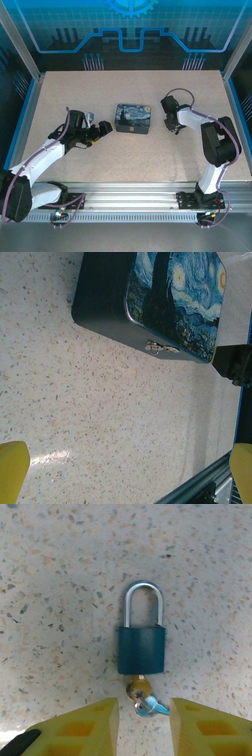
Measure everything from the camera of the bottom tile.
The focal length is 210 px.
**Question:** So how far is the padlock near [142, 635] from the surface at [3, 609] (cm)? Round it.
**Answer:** roughly 6 centimeters

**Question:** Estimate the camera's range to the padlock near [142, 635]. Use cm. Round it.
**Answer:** Close to 10 centimeters.

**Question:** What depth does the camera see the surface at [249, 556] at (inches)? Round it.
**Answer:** Maybe 5 inches.

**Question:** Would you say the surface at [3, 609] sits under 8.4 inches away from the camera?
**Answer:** Yes.

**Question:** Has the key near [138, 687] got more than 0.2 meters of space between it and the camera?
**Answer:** No.

